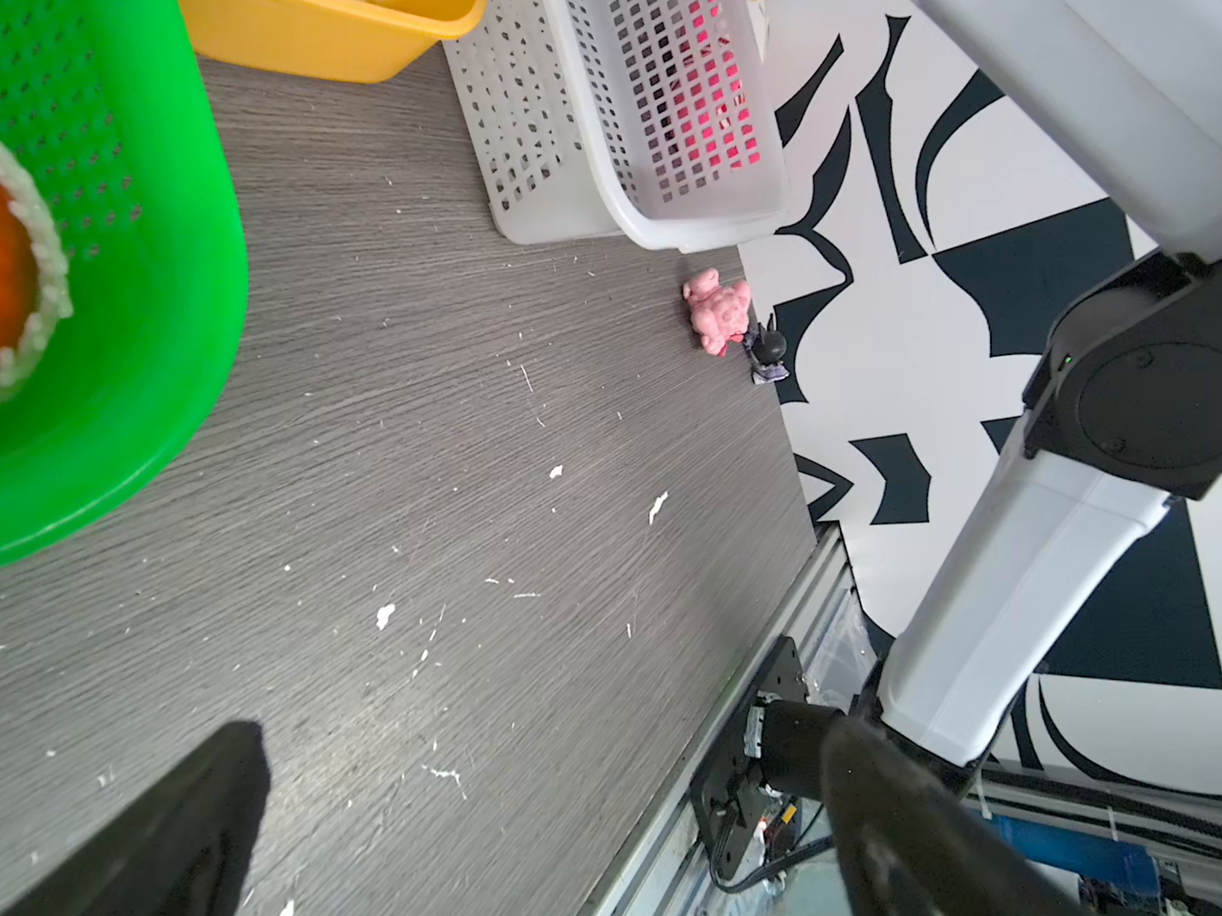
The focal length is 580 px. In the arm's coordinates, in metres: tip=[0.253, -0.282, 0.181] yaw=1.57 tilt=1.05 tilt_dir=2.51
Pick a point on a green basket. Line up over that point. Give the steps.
Green basket: at (34, 23)
Where the gripper would land: (199, 686)
Offset right in the image ≈ -0.084 m
Offset up in the image ≈ 0.154 m
Image right, in the arm's axes = (cos(yaw), sin(yaw)) = (cos(1.57), sin(1.57)) = (0.001, 1.000)
Image up, in the arm's axes = (-sin(yaw), cos(yaw)) = (-1.000, 0.001)
Move = offset right × image right + offset up × image up = -0.084 × (0.001, 1.000) + 0.154 × (-1.000, 0.001) = (-0.154, -0.084) m
New position = tip + move = (0.253, -0.282) + (-0.154, -0.084) = (0.099, -0.366) m
Length of the move = √((-0.154)² + (-0.084)²) = 0.175 m
Lined up already (within 0.02 m)? 0.175 ≥ 0.02, so no
